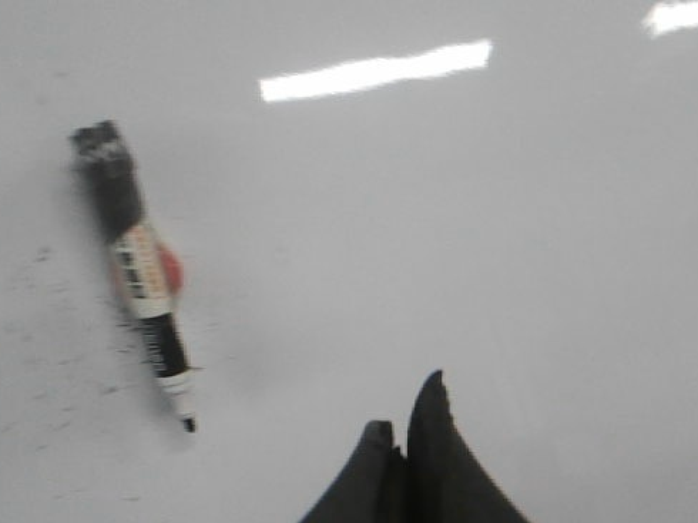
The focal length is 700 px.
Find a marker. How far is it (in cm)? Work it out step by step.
Pixel: (106, 160)
Edges: (94, 124), (194, 430)
Size in pixels = sqrt((194 - 94)^2 + (430 - 124)^2) = 322 px
Actual size: about 14.0 cm
Depth = focal length * actual size / size in pixels = 700 * 14.0 / 322 = 30.4 cm
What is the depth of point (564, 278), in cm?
37.5
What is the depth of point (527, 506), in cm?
40.5
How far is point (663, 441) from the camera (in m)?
0.41
